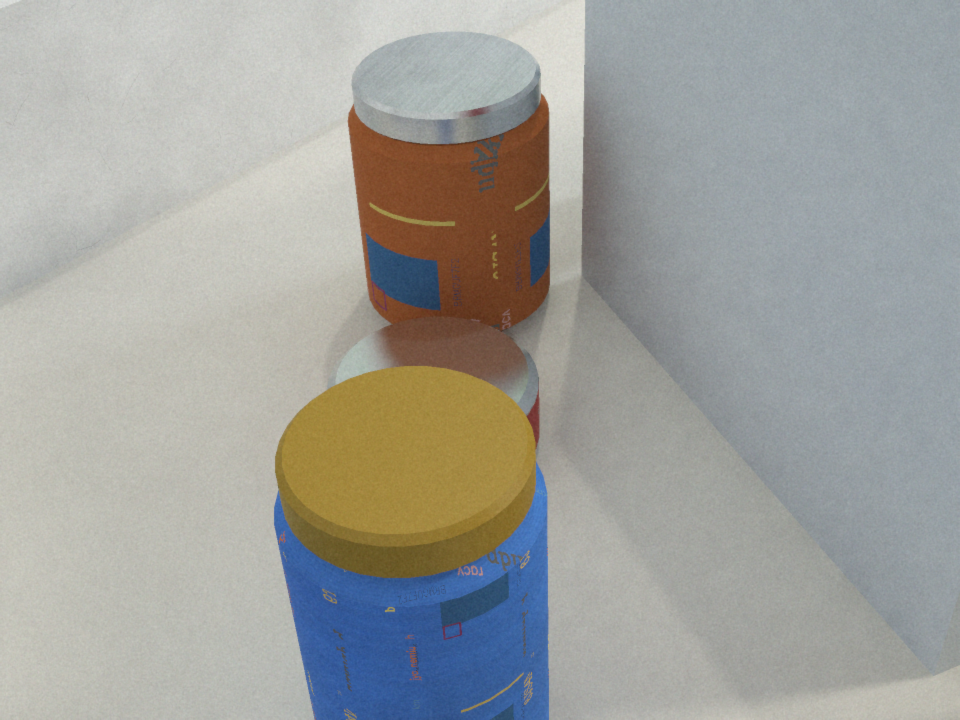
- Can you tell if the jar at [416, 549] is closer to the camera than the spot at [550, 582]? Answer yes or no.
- Yes.
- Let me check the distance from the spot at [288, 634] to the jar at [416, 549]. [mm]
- 169 millimeters.
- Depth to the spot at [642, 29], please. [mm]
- 478 millimeters.
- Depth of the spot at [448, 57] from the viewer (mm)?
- 534 millimeters.
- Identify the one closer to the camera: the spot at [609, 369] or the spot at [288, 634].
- The spot at [288, 634].
